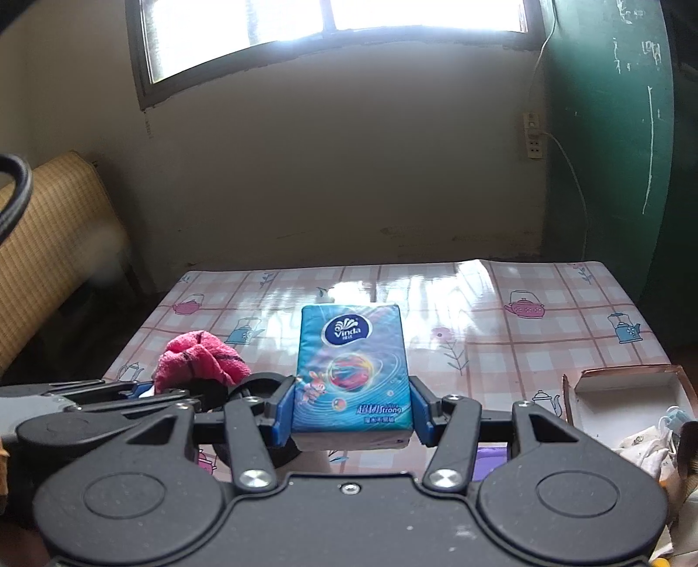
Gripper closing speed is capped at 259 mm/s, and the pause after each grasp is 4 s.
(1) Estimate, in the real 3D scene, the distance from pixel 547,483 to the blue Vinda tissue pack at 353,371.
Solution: 3.2 inches
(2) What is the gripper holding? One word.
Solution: Tissues
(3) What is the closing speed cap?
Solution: The closing speed is capped at 259 mm/s.
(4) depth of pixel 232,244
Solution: 43.8 inches
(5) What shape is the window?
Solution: Long and rectangular
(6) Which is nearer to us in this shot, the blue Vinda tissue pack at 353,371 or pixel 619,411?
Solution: the blue Vinda tissue pack at 353,371
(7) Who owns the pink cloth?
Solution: Can't tell from the photo
